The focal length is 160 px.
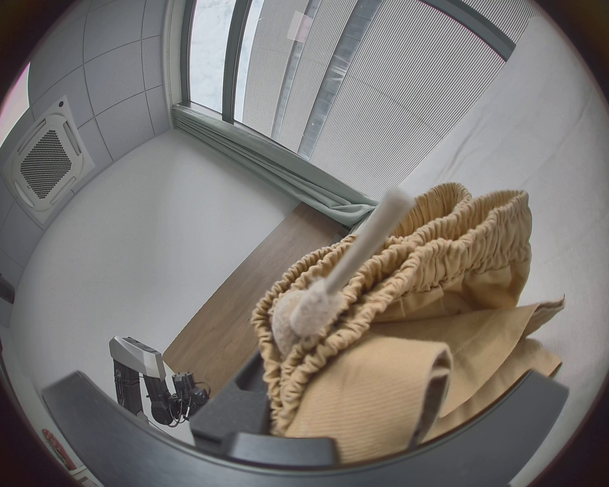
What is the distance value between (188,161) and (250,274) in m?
1.363

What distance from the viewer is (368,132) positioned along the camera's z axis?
0.822 metres

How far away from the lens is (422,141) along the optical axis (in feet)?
2.265

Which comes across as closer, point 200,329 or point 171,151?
point 200,329

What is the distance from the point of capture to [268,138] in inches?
47.38

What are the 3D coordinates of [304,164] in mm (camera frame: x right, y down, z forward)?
(8, -564, 1101)

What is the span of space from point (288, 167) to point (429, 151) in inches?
36.86

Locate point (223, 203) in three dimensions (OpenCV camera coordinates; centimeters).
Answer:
(-64.3, -32.7, 121.0)

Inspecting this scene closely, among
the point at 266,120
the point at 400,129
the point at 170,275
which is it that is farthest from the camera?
the point at 266,120

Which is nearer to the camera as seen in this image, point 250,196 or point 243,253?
point 243,253

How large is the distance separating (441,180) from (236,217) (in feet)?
3.992

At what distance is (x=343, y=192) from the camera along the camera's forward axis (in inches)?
43.78

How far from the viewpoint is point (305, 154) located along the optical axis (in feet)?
3.760

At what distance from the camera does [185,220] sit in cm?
106.6

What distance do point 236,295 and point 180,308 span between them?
0.352 metres

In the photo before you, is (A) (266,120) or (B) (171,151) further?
(B) (171,151)

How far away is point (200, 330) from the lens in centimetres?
74.3

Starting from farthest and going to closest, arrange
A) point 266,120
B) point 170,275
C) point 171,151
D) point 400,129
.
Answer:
point 171,151, point 266,120, point 170,275, point 400,129

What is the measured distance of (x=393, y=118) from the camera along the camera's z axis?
0.697 meters

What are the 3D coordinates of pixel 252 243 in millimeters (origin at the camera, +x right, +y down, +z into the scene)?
(-354, -6, 1108)

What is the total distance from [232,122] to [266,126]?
0.498m

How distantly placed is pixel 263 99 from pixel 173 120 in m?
1.456

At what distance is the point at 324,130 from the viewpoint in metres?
0.959
